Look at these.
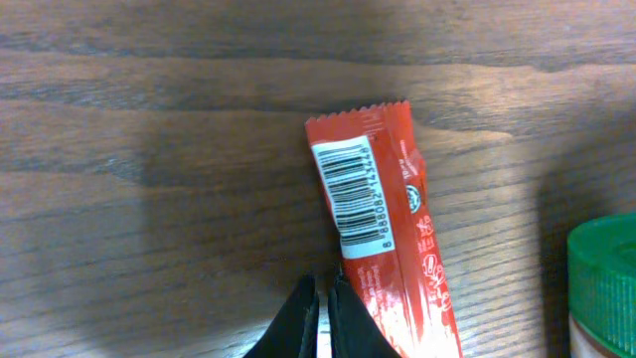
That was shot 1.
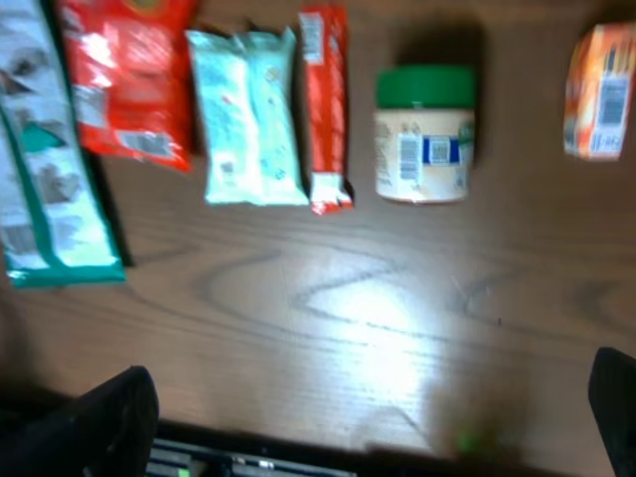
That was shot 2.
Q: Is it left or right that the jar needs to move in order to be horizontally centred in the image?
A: Left.
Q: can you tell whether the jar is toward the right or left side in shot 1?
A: Right.
